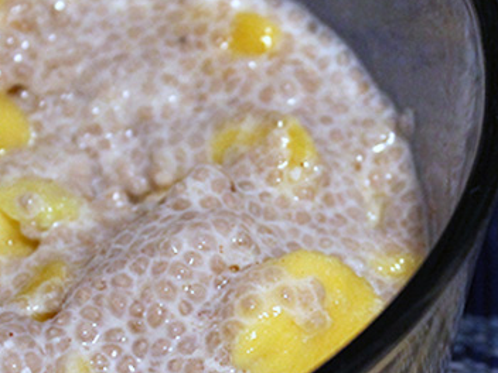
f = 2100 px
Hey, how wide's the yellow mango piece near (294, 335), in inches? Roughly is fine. 1 in
